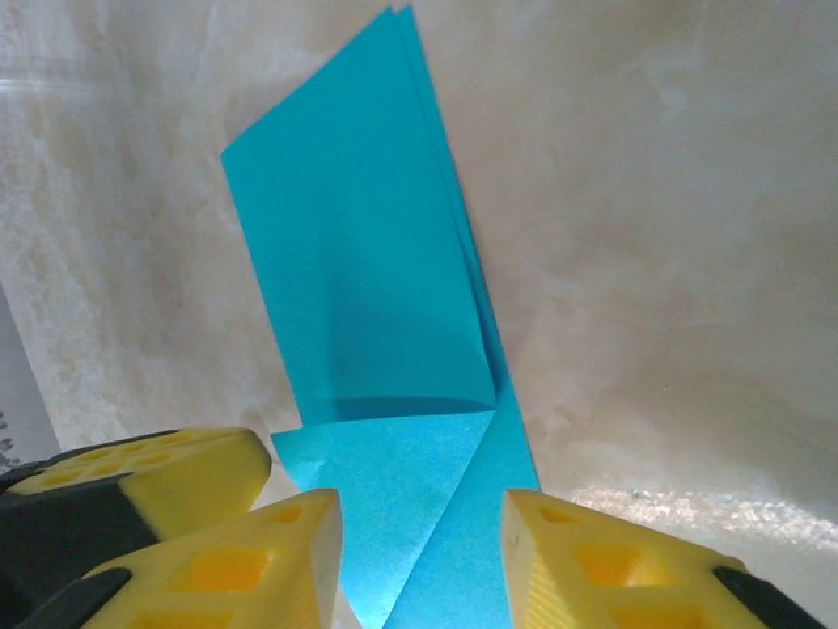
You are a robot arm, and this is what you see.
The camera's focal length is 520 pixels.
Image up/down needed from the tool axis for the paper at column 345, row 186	Up.
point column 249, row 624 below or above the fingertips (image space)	Below.
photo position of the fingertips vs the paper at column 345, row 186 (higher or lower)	Lower.
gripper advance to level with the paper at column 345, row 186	83 millimetres.
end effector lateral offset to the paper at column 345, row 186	Left by 22 millimetres.
